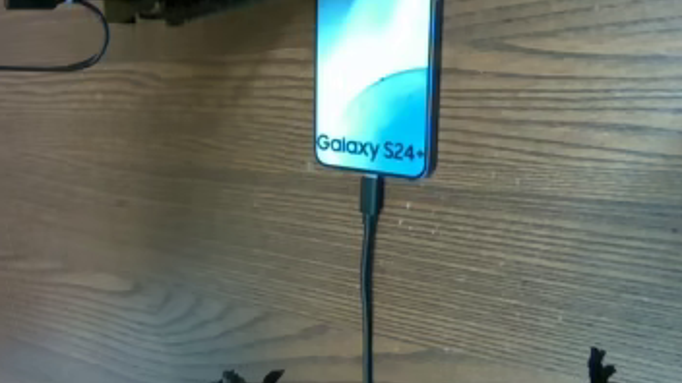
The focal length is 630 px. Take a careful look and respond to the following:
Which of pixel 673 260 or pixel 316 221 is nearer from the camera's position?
pixel 673 260

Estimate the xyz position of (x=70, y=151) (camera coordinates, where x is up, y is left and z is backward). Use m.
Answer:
(0.031, 0.208, -0.527)

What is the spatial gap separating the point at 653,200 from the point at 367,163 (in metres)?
0.149

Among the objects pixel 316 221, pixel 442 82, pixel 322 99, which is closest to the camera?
pixel 442 82

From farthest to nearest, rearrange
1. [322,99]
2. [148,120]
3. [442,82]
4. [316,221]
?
[148,120] > [316,221] > [322,99] > [442,82]

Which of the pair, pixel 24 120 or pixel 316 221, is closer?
pixel 316 221

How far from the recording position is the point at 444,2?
12.11 inches

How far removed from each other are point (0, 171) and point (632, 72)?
54.2 cm

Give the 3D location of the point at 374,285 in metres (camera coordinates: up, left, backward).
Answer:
(-0.053, -0.021, -0.361)

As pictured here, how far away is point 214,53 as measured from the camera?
41.3 cm

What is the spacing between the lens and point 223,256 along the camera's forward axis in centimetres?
43.5

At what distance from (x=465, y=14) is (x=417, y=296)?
0.152 meters

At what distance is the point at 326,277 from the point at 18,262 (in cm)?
35.2

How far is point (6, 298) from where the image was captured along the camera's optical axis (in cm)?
62.6

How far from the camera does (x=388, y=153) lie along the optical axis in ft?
1.092

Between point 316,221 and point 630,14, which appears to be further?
point 316,221

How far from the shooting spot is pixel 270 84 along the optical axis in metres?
0.386

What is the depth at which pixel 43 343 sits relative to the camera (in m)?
0.599

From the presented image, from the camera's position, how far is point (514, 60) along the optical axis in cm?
28.9

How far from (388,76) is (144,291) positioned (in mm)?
275

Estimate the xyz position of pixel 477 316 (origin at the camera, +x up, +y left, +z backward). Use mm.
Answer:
(-65, -72, -322)

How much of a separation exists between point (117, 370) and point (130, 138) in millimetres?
192

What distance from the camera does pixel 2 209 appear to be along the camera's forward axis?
1.988 ft
